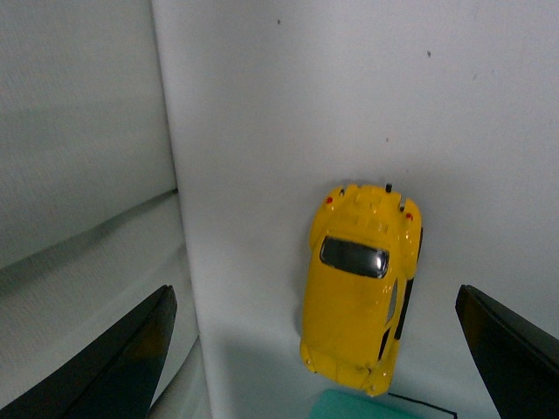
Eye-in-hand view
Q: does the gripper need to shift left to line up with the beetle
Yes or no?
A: No
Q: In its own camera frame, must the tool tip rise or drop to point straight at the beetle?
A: Down
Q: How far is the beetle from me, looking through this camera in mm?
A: 132 mm
